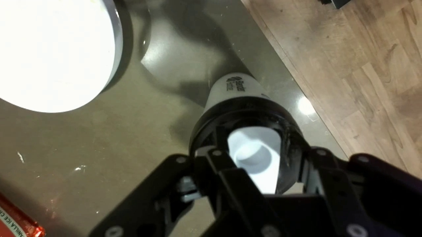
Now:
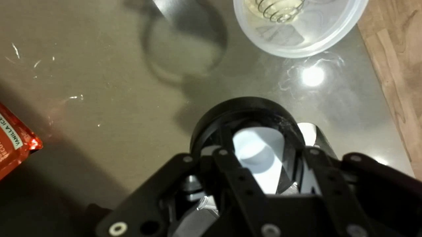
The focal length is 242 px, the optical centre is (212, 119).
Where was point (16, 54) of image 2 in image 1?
[21, 160]
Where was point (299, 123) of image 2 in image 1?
hidden
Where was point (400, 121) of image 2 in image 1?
[398, 146]
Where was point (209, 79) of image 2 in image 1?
hidden
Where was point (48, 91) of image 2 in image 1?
[50, 187]
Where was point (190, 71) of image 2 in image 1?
hidden
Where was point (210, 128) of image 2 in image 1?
moved
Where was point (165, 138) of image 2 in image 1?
hidden
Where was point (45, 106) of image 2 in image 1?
[47, 199]
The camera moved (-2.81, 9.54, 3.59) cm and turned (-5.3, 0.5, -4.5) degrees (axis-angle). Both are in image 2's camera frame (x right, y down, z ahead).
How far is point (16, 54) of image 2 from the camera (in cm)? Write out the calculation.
In image 1: (21, 160)
Lens distortion: small
Without the rotation = (21, 160) rotated by (5.3, -0.5, 4.5) degrees = (17, 122)
Parallax in y = 122 - 54 = 68 px
Pixels from centre = 122 - 119 = 3 px
Depth = (focal length · move down - pixels from centre · move ahead) / parallax = (242 · 9.54 - 3 · 3.59) / 68 = (2308.68 - 10.77) / 68 = 2297.91 / 68 = 33.8 cm
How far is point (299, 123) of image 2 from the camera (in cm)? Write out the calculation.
In image 1: hidden, so can't triangulate
Depth ≈ 36.9 cm
